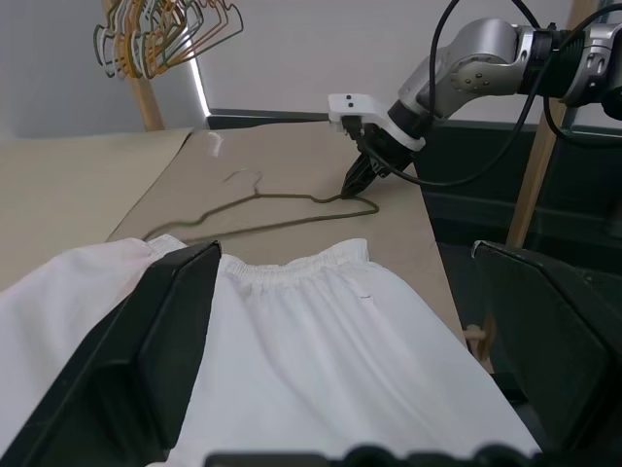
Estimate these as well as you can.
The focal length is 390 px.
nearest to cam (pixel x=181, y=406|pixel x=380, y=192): Pixel x=181, y=406.
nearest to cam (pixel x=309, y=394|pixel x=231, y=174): Pixel x=309, y=394.
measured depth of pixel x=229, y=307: 34.4 cm.
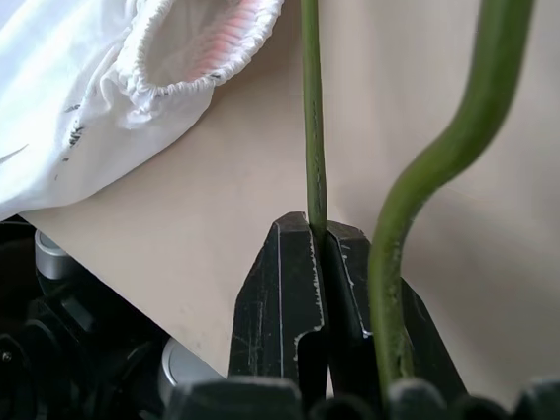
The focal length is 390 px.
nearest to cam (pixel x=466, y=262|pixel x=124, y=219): Pixel x=466, y=262.
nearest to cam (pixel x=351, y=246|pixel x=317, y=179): Pixel x=351, y=246.
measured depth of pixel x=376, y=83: 11.7 cm.
